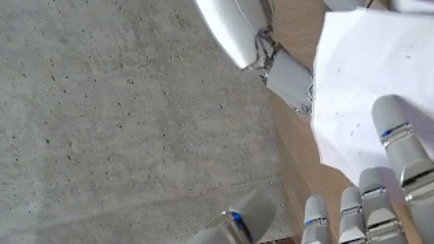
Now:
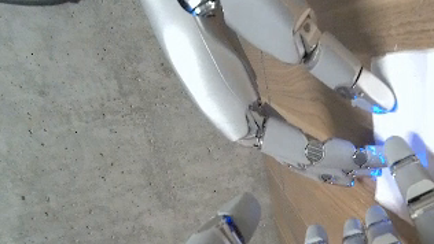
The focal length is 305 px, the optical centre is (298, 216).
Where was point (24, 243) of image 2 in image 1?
[49, 184]
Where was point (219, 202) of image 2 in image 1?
[228, 158]
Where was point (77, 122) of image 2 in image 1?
[96, 71]
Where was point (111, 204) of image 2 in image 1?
[128, 153]
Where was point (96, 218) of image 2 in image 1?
[114, 165]
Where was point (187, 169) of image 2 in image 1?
[199, 123]
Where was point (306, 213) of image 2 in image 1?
[308, 171]
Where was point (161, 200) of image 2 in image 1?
[174, 152]
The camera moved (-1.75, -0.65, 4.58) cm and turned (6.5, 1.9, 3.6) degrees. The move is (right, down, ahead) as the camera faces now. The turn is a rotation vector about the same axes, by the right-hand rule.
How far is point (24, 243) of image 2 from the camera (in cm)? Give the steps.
In image 1: (49, 184)
Lens distortion: small
With the camera's turn undone = (49, 184) rotated by (-6.5, -1.9, -3.6) degrees = (32, 235)
Shift in x = 32 - 24 = 8 px, too small to triangulate
Estimated depth: about 77.9 cm
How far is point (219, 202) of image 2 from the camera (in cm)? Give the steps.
In image 1: (228, 158)
Lens distortion: small, but non-square pixels can throw off triangulation
Estimated depth: about 87.8 cm
